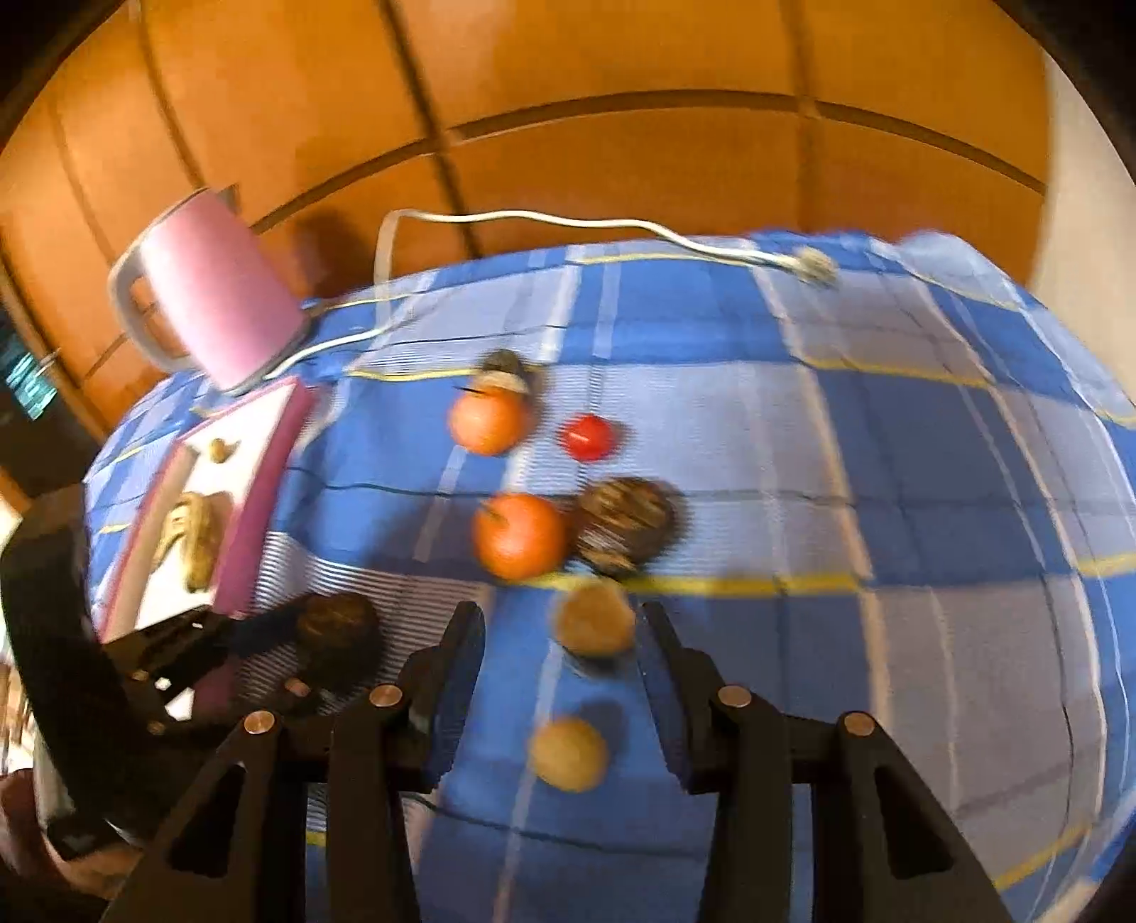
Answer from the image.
<question>Would a 1.2 cm gap between the fingers be too small for the cut stub? Yes or no?</question>
<answer>yes</answer>
<question>Hey, how would you shift the tan ball at (569, 753) so it ends up where the cut stub at (593, 617) is? Use the camera's left/right, up/down and forward/back. (in cm) Positive means right and up and forward.</question>
<answer>(+0.9, +4.1, +2.7)</answer>
